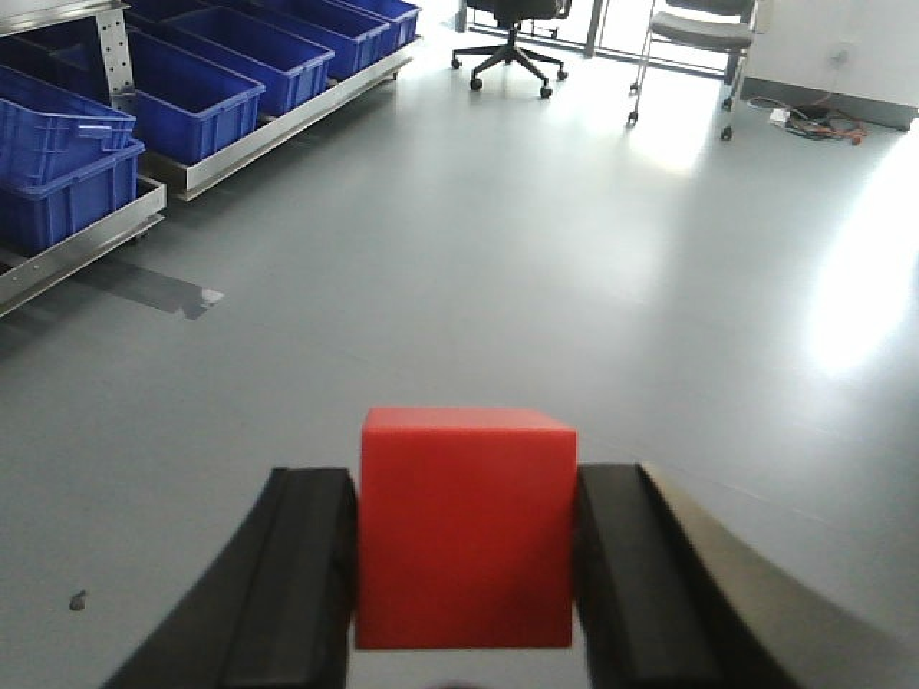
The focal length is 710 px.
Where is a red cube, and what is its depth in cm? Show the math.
Location: (467, 488)
Opposite edges: (464, 647), (468, 410)
Size in pixels = √((468 − 464)² + (647 − 410)²) = 237 px
Actual size ≈ 3.7 cm
Depth = focal length × actual size / size in pixels = 710 × 3.7 / 237 = 11.1 cm
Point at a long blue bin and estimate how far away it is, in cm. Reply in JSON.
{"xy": [39, 216], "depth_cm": 151.1}
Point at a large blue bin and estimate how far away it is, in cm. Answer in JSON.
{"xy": [266, 46], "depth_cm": 256.7}
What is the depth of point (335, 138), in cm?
288.8
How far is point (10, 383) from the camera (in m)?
1.547
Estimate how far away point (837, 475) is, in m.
1.546
